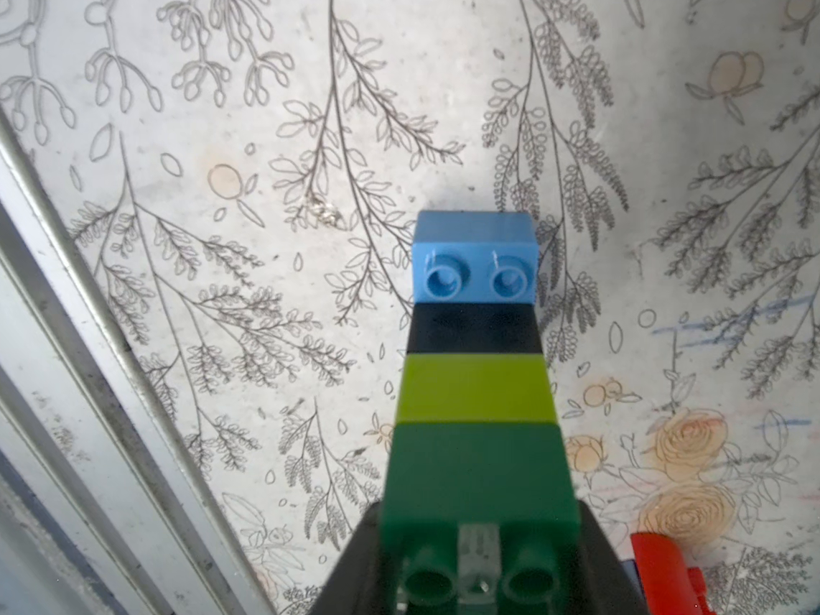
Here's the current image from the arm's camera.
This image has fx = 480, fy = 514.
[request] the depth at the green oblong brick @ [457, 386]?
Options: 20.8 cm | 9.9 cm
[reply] 9.9 cm
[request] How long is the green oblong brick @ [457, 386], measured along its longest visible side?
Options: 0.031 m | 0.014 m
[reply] 0.031 m
